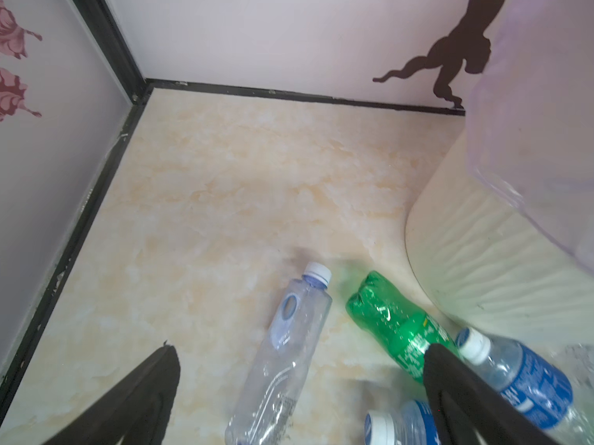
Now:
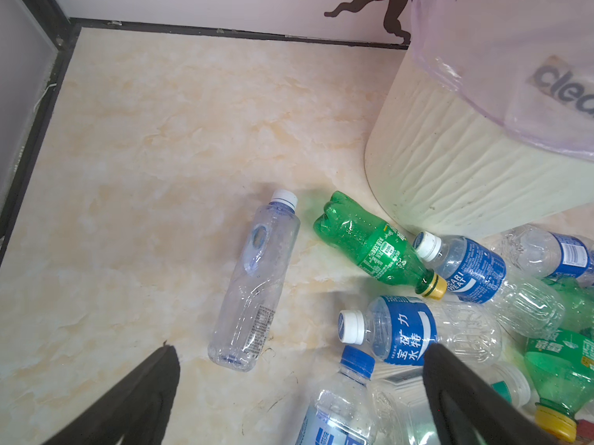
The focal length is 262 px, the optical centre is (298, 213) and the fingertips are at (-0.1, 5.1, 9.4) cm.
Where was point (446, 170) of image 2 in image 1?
[501, 278]
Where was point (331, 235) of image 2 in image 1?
[364, 318]
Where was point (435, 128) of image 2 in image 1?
[489, 233]
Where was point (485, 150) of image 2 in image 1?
[550, 273]
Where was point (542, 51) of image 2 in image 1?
out of view
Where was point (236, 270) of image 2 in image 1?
[263, 342]
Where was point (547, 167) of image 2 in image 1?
out of view
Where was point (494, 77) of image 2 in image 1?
[564, 208]
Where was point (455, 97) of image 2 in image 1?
[514, 212]
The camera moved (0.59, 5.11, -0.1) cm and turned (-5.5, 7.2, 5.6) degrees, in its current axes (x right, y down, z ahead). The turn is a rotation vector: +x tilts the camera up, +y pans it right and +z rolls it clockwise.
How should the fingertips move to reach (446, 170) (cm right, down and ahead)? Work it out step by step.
In image 1: (501, 278)
Lens distortion: small, but non-square pixels can throw off triangulation
Estimated depth ≈ 24.6 cm
Right of the camera ≈ 14.0 cm
Down from the camera ≈ -3.7 cm
Offset = (right, down, depth) - fingertips = (14.0, -3.7, 24.6) - (-0.1, 5.1, 9.4) = (14.1, -8.8, 15.2) cm
Between the fingers? no
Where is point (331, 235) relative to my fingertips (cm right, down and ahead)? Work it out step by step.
In image 1: (364, 318)
Lens distortion: small, but non-square pixels can throw off triangulation
Estimated depth ≈ 30.1 cm
Right of the camera = (x - centre x) * depth / focal length = (331 - 298) * 30.1 / 262 = 3.8 cm
Down from the camera = (y - centre y) * depth / focal length = (235 - 213) * 30.1 / 262 = 2.5 cm
Offset = (right, down, depth) - fingertips = (3.8, 2.5, 30.1) - (-0.1, 5.1, 9.4) = (3.9, -2.6, 20.7) cm
Between the fingers? no
